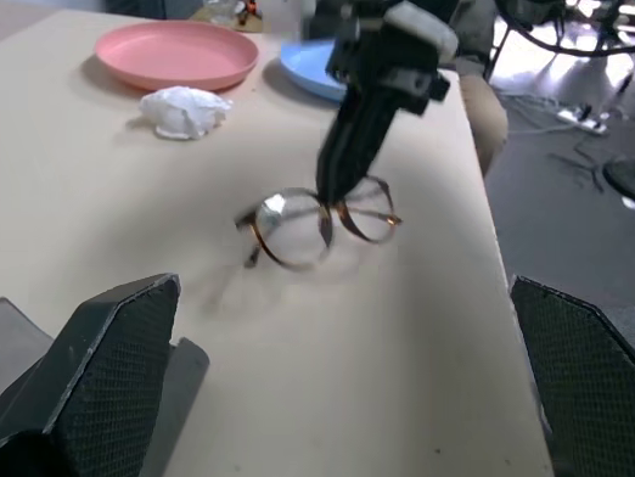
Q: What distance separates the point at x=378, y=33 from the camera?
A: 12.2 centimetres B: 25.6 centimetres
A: B: 25.6 centimetres
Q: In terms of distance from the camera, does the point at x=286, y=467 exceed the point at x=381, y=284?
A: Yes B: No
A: B: No
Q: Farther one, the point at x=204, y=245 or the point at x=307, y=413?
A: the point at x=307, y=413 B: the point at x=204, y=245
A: B: the point at x=204, y=245
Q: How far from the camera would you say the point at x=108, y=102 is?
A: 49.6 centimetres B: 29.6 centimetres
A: A: 49.6 centimetres
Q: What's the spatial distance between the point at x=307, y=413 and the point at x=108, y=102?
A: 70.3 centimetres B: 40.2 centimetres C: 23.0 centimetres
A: B: 40.2 centimetres
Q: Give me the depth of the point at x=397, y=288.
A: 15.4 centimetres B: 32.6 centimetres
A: B: 32.6 centimetres
